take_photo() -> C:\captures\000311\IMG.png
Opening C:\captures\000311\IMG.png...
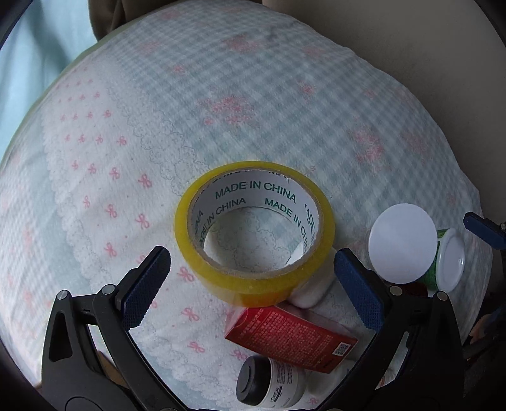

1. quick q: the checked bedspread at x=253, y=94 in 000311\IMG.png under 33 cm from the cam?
yes
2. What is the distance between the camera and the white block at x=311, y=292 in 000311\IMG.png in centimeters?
The white block at x=311, y=292 in 000311\IMG.png sits about 13.3 cm away.
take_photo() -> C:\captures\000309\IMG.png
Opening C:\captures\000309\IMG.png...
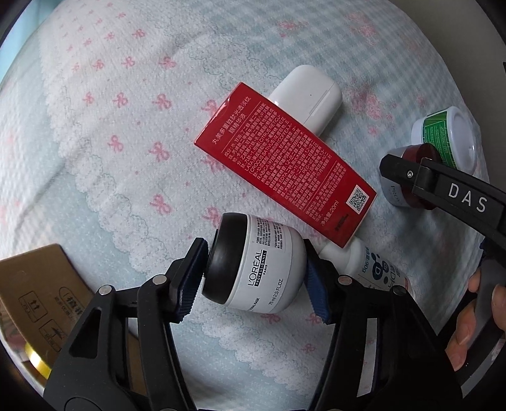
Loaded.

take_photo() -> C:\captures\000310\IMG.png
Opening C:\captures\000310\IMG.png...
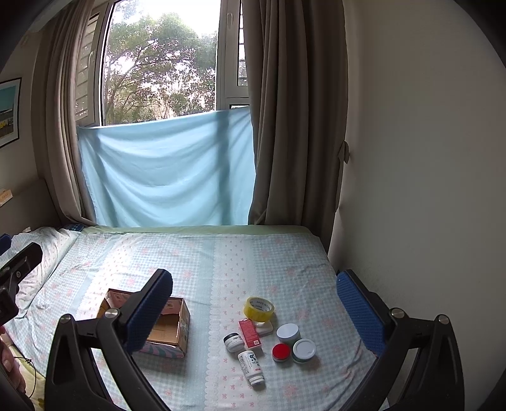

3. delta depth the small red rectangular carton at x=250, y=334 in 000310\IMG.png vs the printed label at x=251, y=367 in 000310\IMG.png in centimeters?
Around 10.4 cm deeper.
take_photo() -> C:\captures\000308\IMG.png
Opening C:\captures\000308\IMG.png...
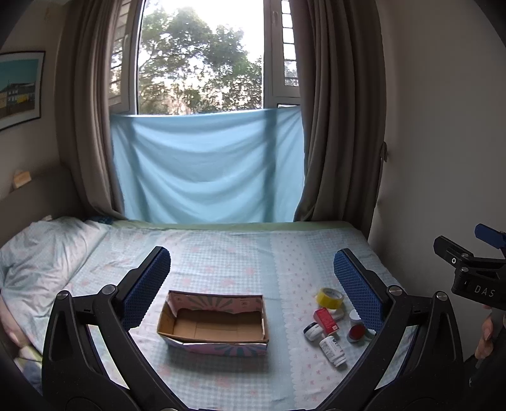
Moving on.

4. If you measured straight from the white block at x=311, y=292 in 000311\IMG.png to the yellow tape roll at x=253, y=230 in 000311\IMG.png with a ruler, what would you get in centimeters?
7.0 cm or so.
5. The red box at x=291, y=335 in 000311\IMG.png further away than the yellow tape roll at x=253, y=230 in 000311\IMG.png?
no
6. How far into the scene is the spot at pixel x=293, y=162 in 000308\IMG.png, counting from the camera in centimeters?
Depth: 118.6 cm.
